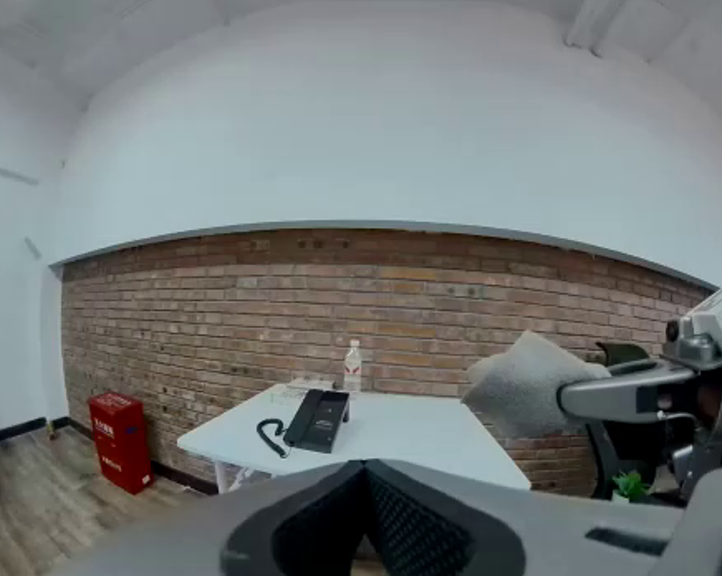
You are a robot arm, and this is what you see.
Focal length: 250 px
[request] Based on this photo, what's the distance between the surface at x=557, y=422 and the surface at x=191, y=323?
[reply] 1437 millimetres
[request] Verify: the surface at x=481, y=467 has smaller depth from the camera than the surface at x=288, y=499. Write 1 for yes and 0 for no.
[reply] 0
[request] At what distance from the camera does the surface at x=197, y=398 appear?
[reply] 1084 millimetres
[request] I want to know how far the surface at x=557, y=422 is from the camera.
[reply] 159 millimetres
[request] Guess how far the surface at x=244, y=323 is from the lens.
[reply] 1099 millimetres
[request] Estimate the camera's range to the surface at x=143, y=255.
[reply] 1250 millimetres
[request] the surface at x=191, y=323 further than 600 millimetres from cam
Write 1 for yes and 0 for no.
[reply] 1
